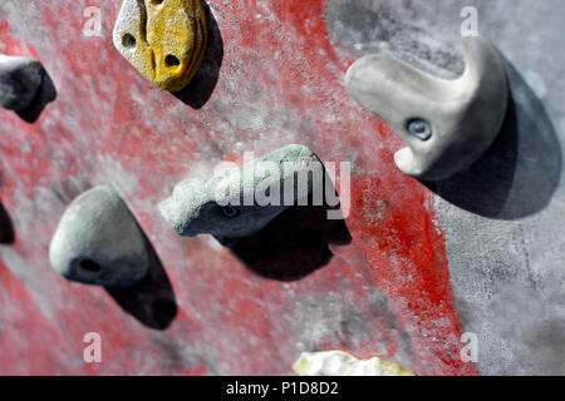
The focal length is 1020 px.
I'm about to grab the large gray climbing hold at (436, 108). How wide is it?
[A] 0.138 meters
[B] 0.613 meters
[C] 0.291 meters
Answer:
[A]
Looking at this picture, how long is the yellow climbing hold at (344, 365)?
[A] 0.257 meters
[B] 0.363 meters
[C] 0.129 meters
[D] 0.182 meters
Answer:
[C]
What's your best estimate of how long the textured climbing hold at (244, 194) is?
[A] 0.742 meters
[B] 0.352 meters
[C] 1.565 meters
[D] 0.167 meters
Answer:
[D]
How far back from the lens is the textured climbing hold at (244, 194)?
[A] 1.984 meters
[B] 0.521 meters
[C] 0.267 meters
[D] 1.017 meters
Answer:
[D]
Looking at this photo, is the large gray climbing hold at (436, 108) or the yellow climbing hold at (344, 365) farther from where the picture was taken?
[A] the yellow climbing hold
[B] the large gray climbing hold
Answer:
[A]
